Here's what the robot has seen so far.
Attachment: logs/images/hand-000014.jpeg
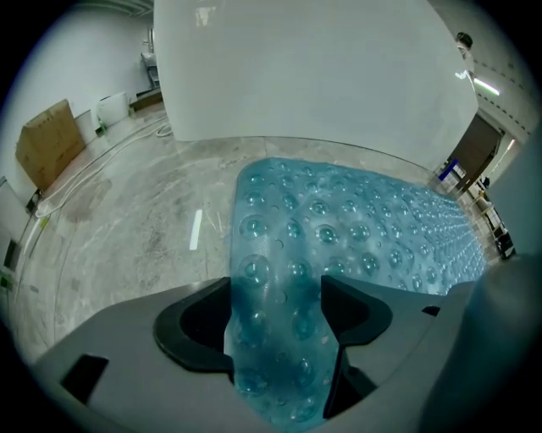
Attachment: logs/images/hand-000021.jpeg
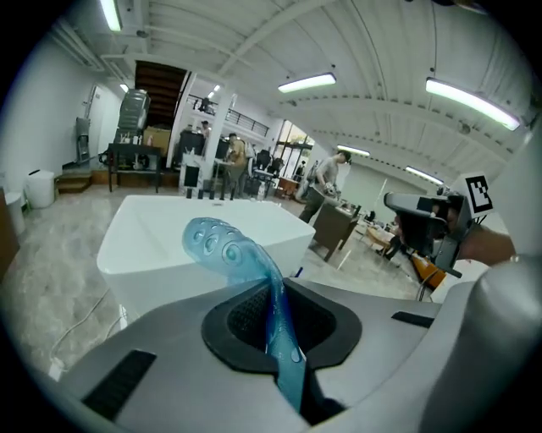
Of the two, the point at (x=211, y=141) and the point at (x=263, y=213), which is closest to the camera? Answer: The point at (x=263, y=213).
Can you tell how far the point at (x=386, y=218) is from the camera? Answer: ~452.4 centimeters.
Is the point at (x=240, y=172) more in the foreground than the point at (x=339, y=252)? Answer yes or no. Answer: No.
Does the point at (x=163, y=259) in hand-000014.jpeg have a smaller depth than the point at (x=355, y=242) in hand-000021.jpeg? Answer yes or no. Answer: Yes.
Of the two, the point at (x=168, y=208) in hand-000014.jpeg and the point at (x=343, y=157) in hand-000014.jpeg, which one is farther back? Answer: The point at (x=343, y=157) in hand-000014.jpeg.
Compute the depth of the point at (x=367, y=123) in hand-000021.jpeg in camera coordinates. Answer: ~236.9 centimeters.
